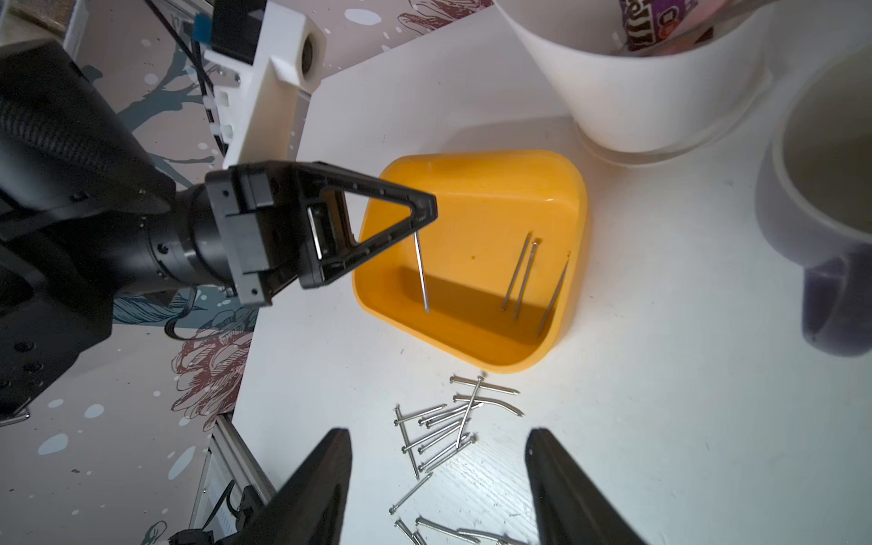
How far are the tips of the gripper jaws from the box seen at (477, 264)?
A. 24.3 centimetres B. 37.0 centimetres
A. 24.3 centimetres
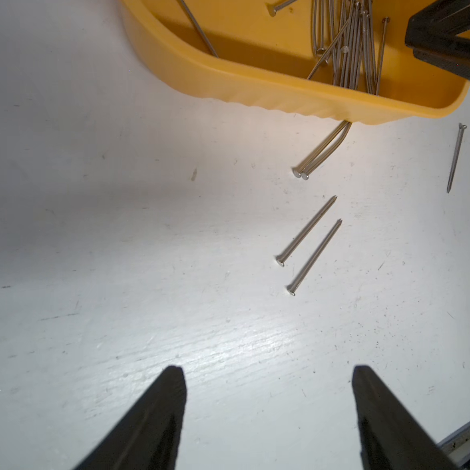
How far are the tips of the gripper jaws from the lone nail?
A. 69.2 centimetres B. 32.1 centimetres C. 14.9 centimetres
B. 32.1 centimetres
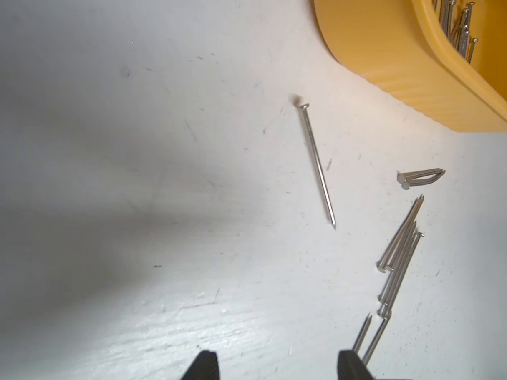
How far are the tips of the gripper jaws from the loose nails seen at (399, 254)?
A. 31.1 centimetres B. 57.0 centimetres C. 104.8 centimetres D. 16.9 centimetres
D. 16.9 centimetres
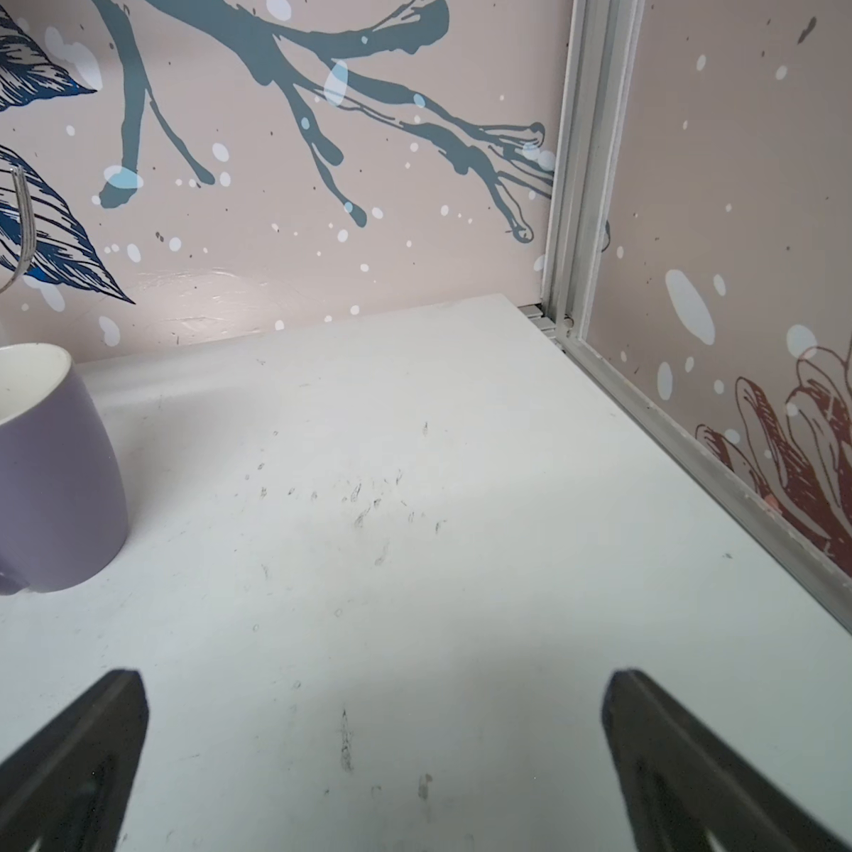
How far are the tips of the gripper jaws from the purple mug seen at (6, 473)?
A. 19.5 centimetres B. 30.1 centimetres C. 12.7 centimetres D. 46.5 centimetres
A. 19.5 centimetres
